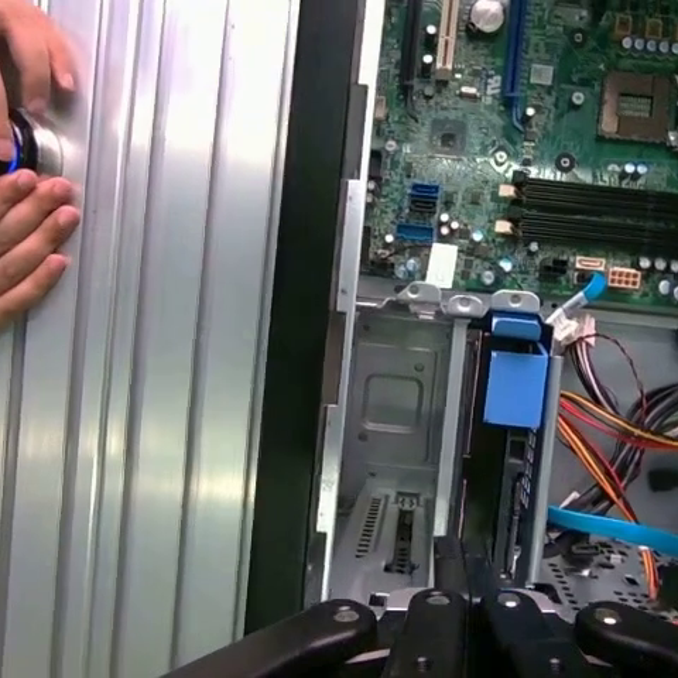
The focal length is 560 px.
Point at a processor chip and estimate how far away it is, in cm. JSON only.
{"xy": [636, 98], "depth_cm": 33.4}
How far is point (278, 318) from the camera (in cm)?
18.3
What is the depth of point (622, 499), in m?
0.286
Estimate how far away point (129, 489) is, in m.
0.363
